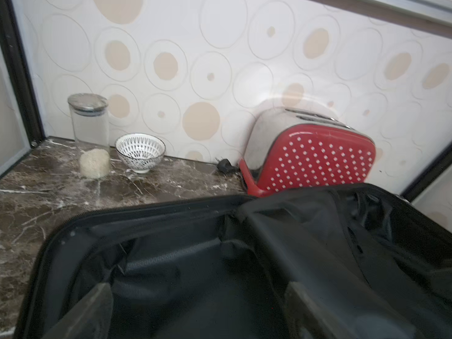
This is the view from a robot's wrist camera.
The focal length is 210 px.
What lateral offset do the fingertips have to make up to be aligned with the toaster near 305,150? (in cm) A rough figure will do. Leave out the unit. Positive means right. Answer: +23
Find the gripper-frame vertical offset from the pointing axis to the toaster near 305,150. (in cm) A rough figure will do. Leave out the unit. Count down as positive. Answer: +6
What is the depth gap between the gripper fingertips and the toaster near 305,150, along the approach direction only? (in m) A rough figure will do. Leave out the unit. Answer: 0.35
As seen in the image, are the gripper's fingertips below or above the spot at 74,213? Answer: below
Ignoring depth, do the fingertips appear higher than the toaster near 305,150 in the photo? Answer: no
